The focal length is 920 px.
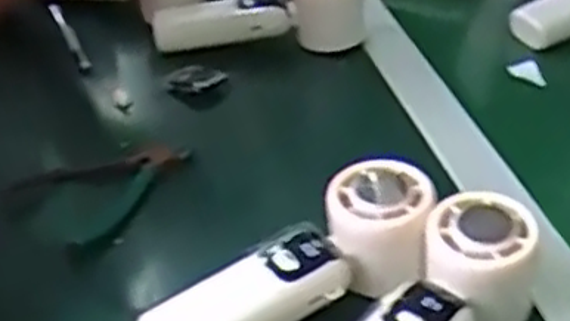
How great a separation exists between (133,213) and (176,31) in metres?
0.203

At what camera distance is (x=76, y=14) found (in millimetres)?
793

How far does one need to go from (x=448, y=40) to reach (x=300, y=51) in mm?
212

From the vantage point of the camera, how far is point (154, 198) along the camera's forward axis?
1.869 feet

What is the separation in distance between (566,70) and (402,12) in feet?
0.546

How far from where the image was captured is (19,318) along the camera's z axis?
1.665 feet

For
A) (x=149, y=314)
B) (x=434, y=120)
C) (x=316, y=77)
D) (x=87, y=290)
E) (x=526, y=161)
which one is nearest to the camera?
(x=149, y=314)

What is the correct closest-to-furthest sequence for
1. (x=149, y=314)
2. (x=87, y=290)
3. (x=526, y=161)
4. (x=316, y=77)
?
(x=149, y=314), (x=87, y=290), (x=316, y=77), (x=526, y=161)

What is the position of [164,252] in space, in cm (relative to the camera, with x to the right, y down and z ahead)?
(-7.2, 5.5, 55.4)

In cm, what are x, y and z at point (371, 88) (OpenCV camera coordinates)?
(6.6, -5.6, 70.8)

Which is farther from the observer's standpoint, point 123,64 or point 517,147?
point 517,147

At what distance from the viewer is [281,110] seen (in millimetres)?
693

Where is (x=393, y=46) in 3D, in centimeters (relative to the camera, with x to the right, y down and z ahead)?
(8.4, -8.7, 70.9)

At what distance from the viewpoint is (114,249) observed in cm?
53.2

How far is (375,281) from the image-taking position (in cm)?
47.9

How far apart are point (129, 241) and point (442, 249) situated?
188mm

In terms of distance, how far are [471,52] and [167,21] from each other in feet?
1.019

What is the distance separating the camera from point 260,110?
686 millimetres

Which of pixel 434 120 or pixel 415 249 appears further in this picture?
pixel 434 120

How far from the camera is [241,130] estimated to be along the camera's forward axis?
67.3cm

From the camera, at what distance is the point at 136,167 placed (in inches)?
22.64

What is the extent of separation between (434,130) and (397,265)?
177 millimetres

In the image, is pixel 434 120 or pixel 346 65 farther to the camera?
pixel 346 65
